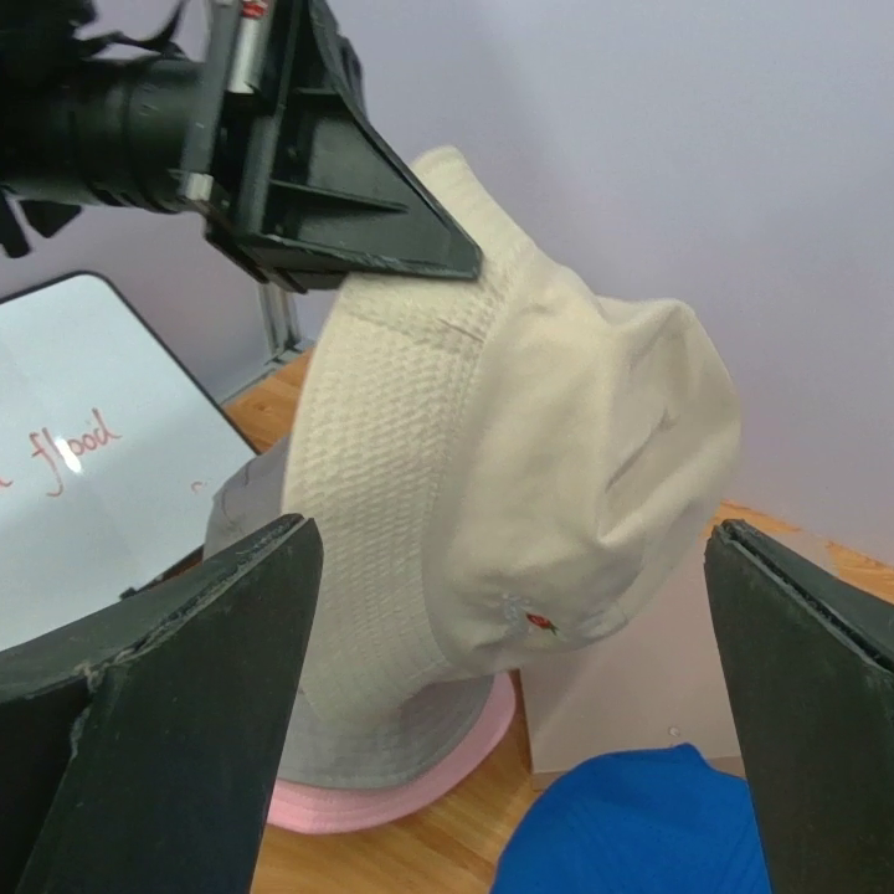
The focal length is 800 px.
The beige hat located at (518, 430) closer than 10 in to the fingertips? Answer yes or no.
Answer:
Yes
